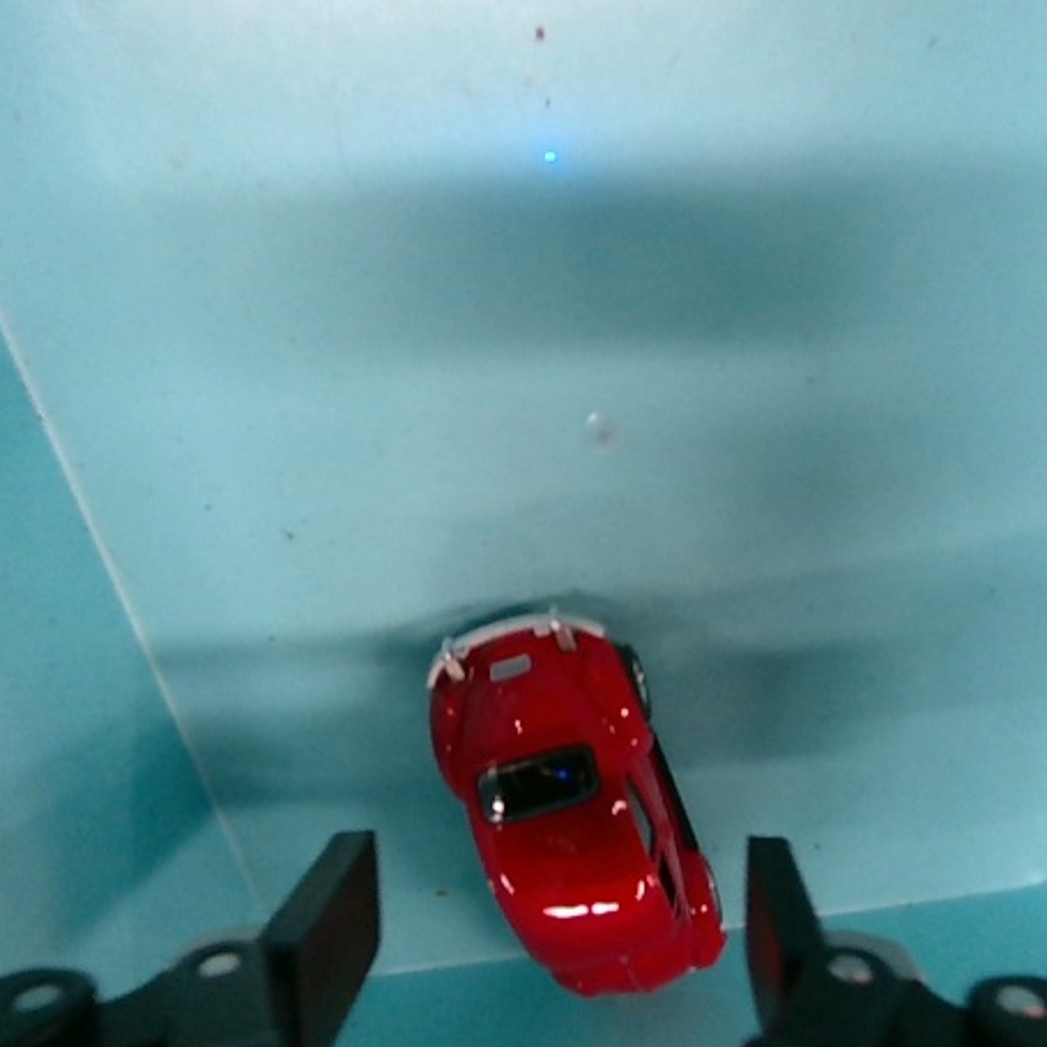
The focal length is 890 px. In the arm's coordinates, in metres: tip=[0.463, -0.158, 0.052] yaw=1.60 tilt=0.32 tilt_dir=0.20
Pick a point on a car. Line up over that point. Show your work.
Car: at (546, 749)
Going straight down, the gripper lands at: (567, 812)
Error right in the image ≈ -0.004 m
Error up in the image ≈ 0.012 m
Image right, in the arm's axes = (cos(yaw), sin(yaw)) = (cos(1.60), sin(1.60)) = (-0.029, 1.000)
Image up, in the arm's axes = (-sin(yaw), cos(yaw)) = (-1.000, -0.029)
Move = error right × image right + error up × image up = -0.004 × (-0.029, 1.000) + 0.012 × (-1.000, -0.029) = (-0.012, -0.004) m
New position = tip + move = (0.463, -0.158) + (-0.012, -0.004) = (0.451, -0.162) m
Length of the move = √((-0.012)² + (-0.004)²) = 0.013 m
Lined up before moving (within 0.02 m)? 0.013 < 0.02, so yes
